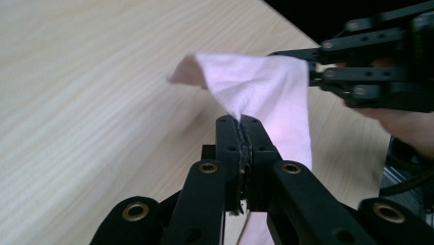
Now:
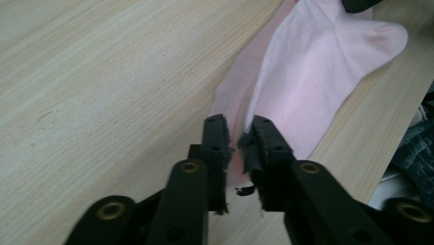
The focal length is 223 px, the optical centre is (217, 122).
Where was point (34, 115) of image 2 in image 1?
out of view
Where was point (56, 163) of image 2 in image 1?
out of view
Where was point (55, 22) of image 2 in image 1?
out of view
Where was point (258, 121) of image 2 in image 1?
on the gripper
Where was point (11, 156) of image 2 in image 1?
out of view
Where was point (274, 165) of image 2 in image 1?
on the gripper
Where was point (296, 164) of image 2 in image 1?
on the gripper
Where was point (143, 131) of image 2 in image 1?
out of view
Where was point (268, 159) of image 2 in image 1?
on the gripper
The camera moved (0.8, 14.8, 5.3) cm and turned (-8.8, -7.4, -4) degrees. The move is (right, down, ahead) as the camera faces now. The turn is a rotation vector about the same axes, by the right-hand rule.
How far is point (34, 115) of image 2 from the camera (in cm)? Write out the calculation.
Same point in image 1: out of view, so can't triangulate
Estimated depth: about 11.9 cm
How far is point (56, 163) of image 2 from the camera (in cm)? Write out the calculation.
Same point in image 1: out of view, so can't triangulate
Estimated depth: about 11.5 cm
